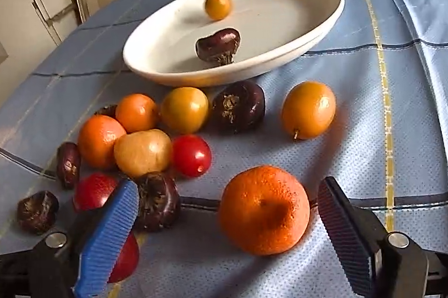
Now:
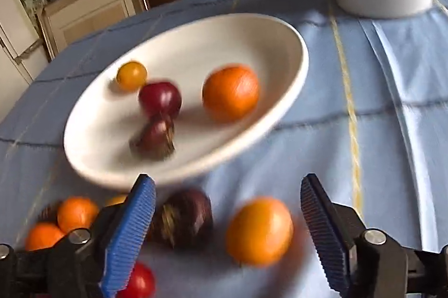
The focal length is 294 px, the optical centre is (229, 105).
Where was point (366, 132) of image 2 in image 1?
[391, 58]
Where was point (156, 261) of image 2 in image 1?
[212, 140]
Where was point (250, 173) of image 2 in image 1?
[296, 79]
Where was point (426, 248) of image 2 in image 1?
[445, 136]
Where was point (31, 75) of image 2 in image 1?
[60, 37]
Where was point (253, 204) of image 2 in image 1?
[306, 83]
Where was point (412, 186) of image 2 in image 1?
[430, 94]
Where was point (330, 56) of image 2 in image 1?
[361, 9]
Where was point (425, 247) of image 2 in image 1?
[444, 135]
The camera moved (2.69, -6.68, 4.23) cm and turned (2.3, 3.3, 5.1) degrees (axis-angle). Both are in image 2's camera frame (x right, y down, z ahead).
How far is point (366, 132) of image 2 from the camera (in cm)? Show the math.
In image 1: (391, 58)
Lens distortion: too large to triangulate
Depth ≈ 20.2 cm
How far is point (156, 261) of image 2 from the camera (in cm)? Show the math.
In image 1: (212, 140)
Lens distortion: too large to triangulate
Depth ≈ 17.7 cm
